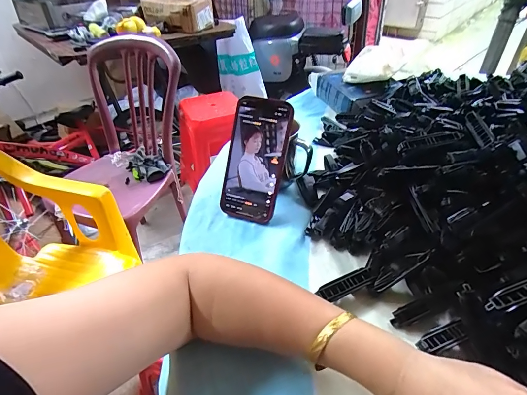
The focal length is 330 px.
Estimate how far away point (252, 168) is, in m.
0.431
